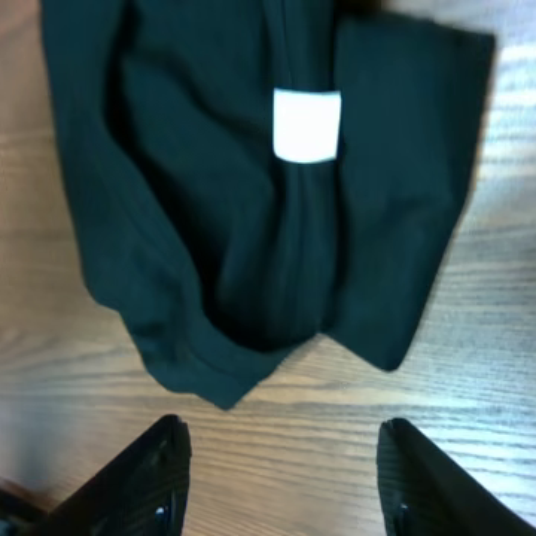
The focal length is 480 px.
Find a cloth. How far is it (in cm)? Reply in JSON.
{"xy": [253, 252], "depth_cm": 21.1}
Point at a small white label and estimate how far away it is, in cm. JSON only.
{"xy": [307, 112], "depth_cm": 19.4}
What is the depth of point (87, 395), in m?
0.40
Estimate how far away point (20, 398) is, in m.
0.46
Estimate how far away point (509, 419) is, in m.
0.23
